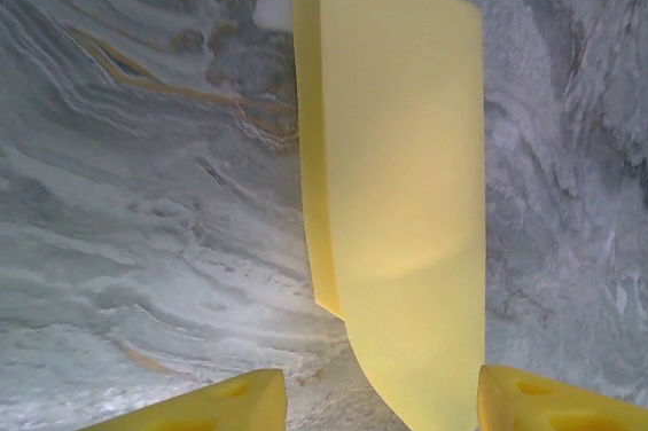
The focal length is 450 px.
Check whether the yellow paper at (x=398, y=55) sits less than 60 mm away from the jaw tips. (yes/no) no
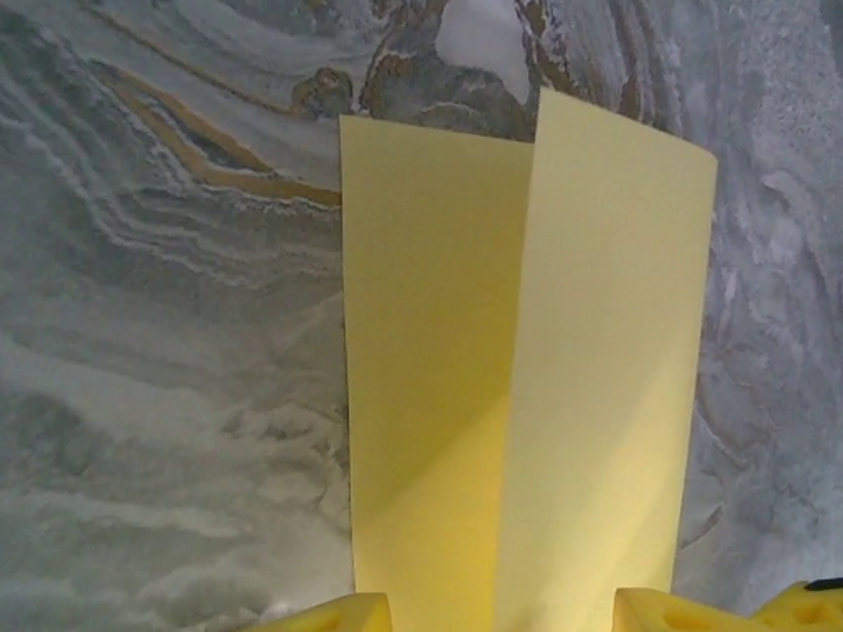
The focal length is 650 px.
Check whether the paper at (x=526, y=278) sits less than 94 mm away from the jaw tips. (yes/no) yes
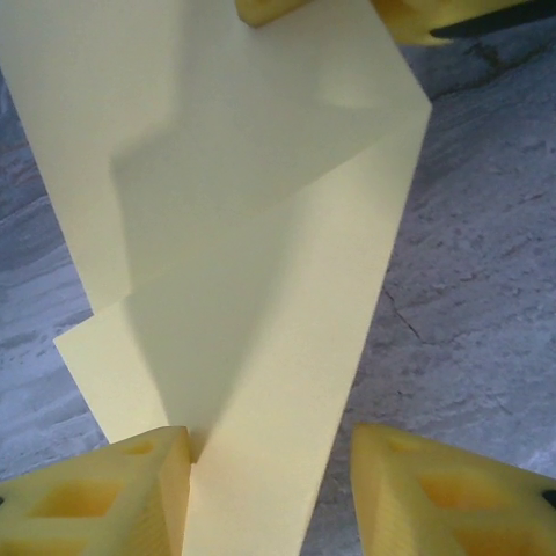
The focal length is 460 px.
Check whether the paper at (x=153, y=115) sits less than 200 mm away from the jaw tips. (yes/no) yes
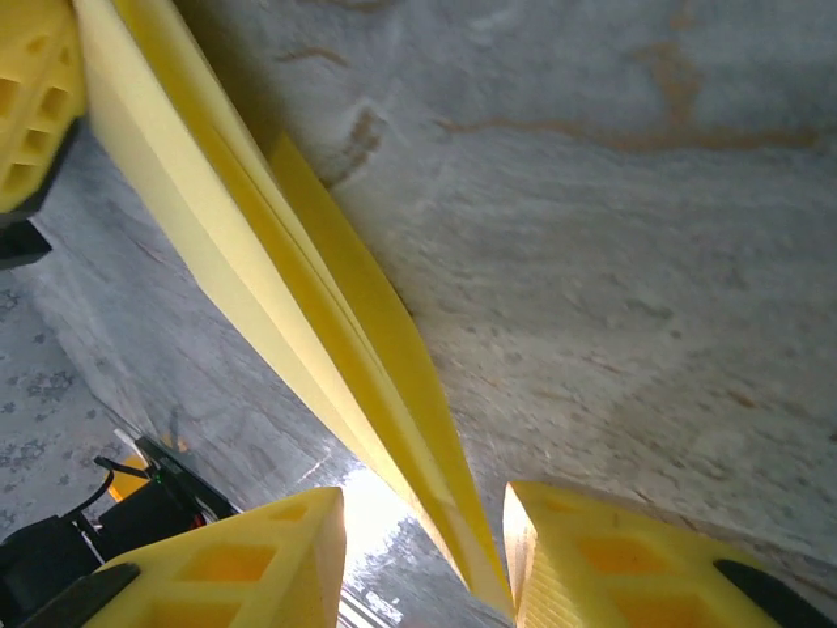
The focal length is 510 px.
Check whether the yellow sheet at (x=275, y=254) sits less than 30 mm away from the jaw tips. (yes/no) no
